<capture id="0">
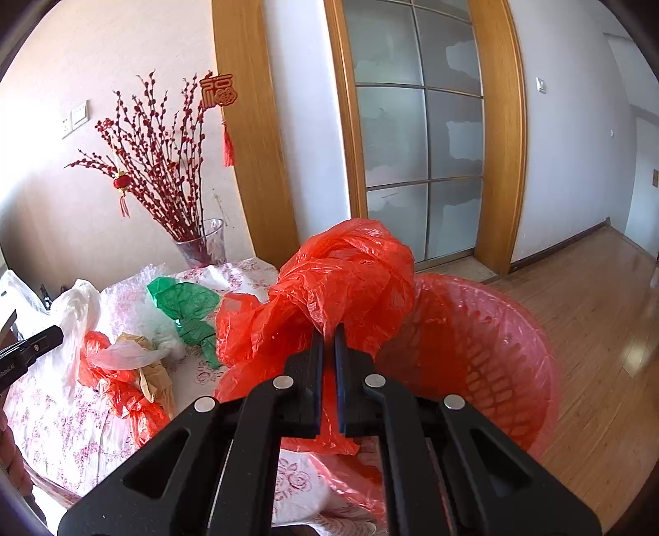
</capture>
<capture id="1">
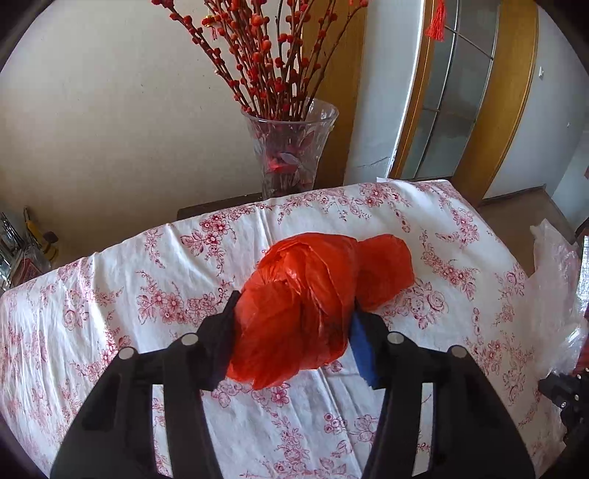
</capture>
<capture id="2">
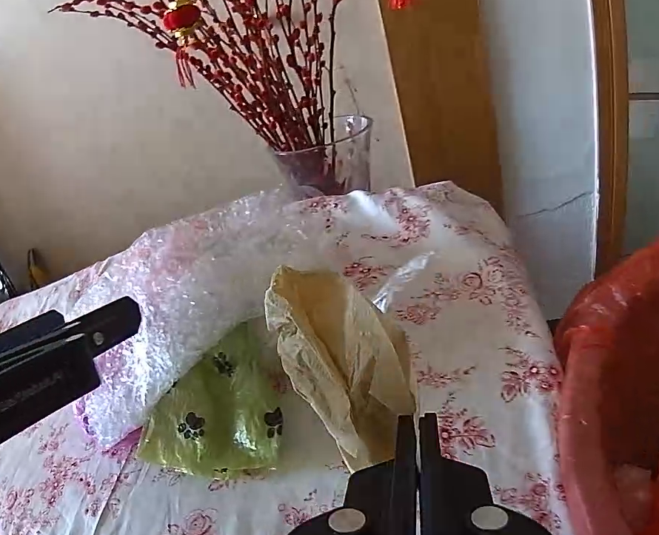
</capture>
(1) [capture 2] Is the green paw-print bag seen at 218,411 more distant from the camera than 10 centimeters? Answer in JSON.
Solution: {"answer": true}
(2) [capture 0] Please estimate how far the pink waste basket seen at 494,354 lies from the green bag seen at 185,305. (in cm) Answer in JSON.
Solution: {"answer_cm": 40.3}
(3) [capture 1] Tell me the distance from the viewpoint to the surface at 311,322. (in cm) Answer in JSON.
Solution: {"answer_cm": 9.2}
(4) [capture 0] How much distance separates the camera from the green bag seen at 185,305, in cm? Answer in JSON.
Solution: {"answer_cm": 27.3}
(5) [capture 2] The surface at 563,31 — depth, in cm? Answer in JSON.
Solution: {"answer_cm": 63.5}
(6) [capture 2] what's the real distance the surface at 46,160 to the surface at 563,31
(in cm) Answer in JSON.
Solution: {"answer_cm": 109.2}
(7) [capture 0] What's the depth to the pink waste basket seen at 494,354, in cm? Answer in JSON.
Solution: {"answer_cm": 27.5}
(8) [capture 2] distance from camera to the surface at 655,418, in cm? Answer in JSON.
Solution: {"answer_cm": 25.8}
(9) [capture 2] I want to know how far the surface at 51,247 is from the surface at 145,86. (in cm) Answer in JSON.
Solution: {"answer_cm": 52.1}
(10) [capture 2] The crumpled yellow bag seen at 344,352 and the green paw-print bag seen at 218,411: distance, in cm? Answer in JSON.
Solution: {"answer_cm": 12.8}
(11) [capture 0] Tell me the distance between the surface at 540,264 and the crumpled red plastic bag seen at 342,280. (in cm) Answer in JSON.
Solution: {"answer_cm": 199.5}
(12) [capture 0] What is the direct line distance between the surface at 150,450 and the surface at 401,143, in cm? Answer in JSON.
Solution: {"answer_cm": 130.8}
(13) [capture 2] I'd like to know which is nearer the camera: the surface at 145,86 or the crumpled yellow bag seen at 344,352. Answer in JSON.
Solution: {"answer": "crumpled yellow bag seen at 344,352"}
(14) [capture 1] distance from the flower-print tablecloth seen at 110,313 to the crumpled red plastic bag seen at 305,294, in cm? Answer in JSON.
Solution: {"answer_cm": 13.6}
